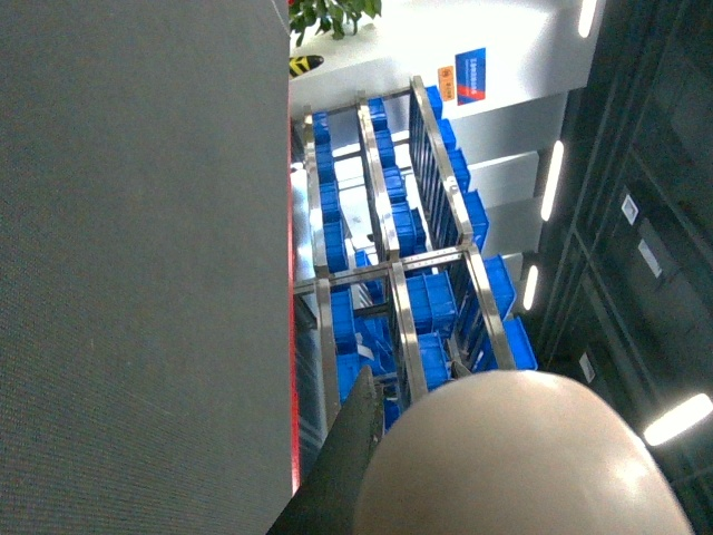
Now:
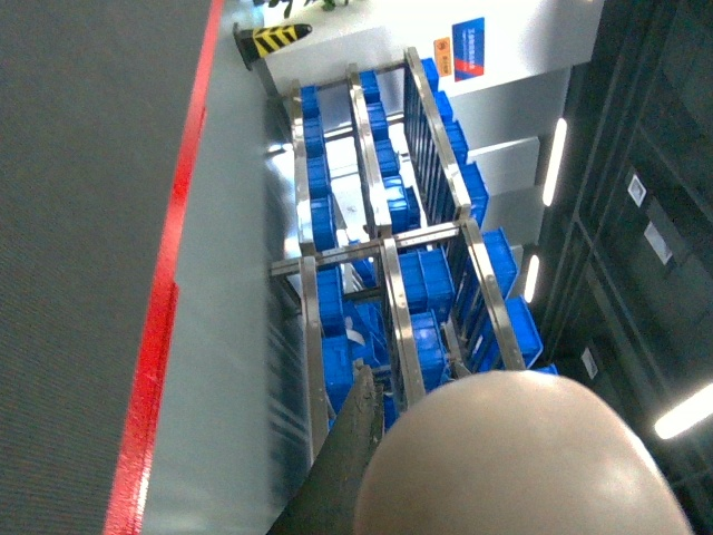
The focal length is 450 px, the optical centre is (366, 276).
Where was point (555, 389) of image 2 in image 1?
on the gripper
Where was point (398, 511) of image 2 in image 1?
on the gripper
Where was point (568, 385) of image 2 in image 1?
on the gripper
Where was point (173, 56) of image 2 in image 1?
[273, 212]
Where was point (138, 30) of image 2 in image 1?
[261, 211]
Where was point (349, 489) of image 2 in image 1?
on the gripper
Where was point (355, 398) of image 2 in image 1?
on the gripper
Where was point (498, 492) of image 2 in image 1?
on the gripper
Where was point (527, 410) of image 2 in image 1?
on the gripper
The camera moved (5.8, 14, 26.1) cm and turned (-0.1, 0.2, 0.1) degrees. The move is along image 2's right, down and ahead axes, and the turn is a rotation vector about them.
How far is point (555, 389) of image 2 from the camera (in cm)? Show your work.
Match in image 1: it moves with the camera, so can't triangulate
Depth ≈ 8.5 cm
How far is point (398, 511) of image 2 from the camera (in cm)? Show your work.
Match in image 1: it moves with the camera, so can't triangulate
Depth ≈ 7.4 cm
